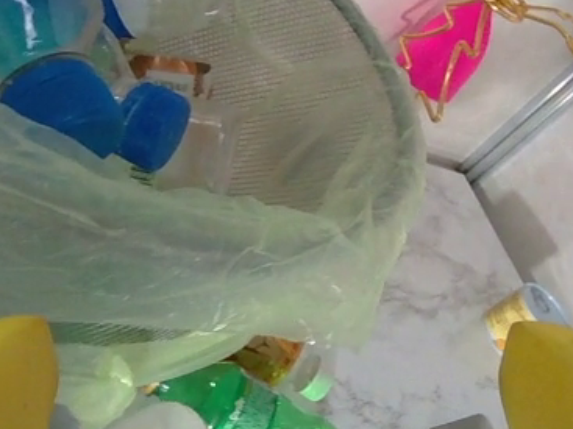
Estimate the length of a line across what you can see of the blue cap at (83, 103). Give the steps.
Physical size ≈ 3.2 cm
Endpoints: (21, 70), (123, 124)
Size in pixels = √((123 - 21)² + (124 - 70)²) = 115 px
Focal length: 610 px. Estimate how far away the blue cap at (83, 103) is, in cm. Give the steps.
Depth = focal length × physical size / size in pixels = 610 × 3.2 / 115 = 17.0 cm
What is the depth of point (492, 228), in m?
0.893
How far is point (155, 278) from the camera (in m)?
0.133
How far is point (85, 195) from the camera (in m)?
0.129
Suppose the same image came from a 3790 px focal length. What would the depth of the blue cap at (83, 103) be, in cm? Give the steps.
Depth = focal length × physical size / size in pixels = 3790 × 3.2 / 115 = 105.5 cm
